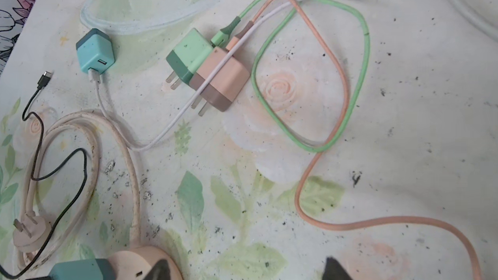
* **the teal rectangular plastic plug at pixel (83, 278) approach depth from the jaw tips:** 3.2 inches
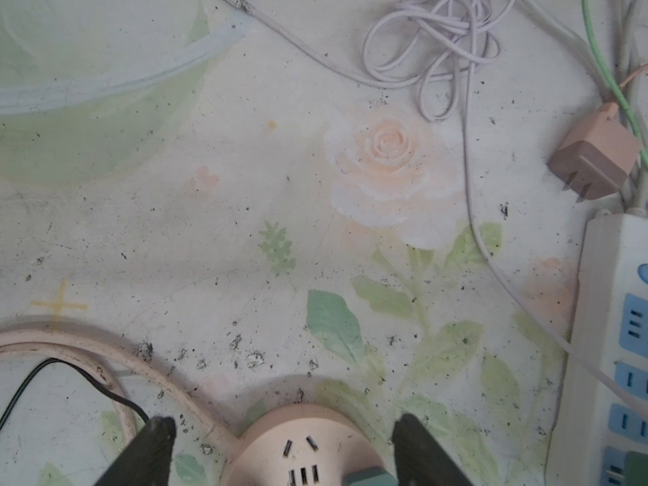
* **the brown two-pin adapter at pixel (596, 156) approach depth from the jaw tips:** 7.4 inches
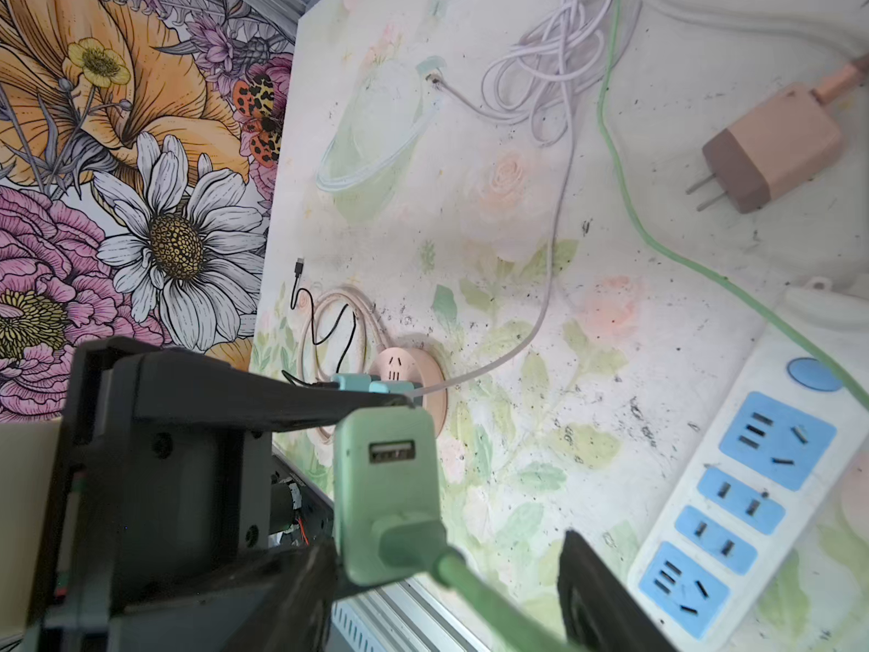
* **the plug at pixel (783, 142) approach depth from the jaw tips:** 5.8 inches
